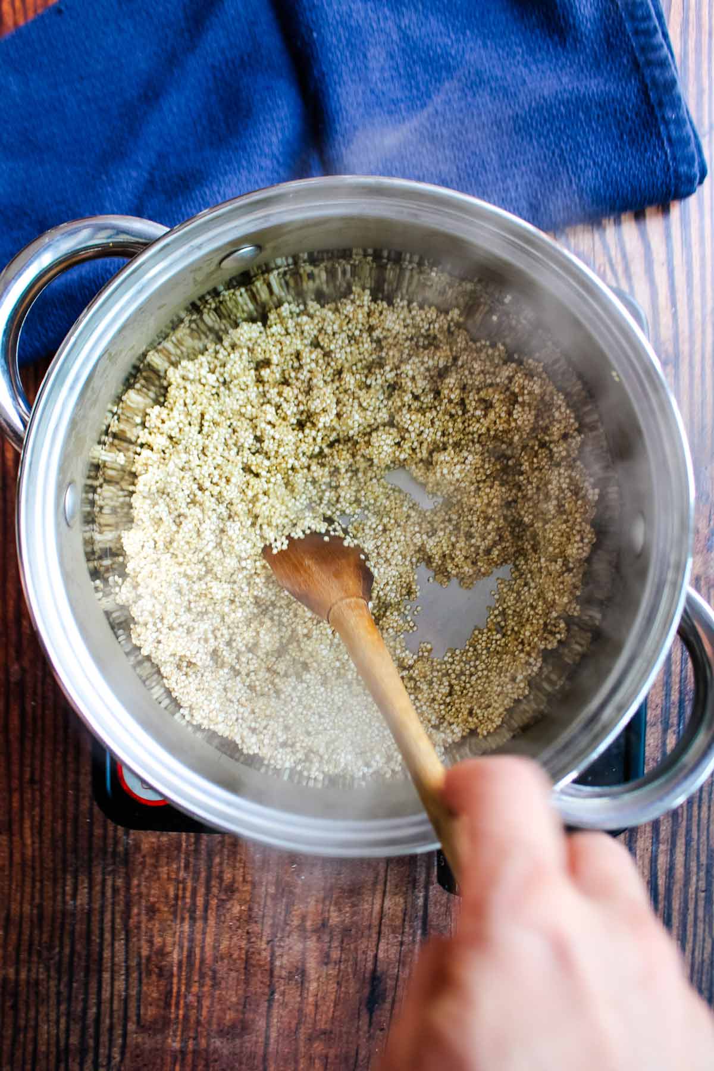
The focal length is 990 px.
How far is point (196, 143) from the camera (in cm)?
42.1
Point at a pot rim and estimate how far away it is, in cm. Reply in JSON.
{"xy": [60, 610], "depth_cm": 36.3}
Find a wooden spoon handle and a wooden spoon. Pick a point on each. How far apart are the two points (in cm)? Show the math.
Wooden spoon handle: pixel (396, 713), depth ≈ 34.5 cm
Wooden spoon: pixel (366, 648), depth ≈ 37.1 cm
Gap across the image ≈ 2.2 cm
Depth gap = 37.1 - 34.5 = 2.6 cm
Straight-line distance = √(gap across the image² + depth gap²) = √(2.2² + 2.6²) = 3.4 cm
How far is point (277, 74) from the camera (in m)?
0.417
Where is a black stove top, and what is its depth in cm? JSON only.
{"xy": [169, 819], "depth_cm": 40.9}
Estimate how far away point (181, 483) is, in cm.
40.9
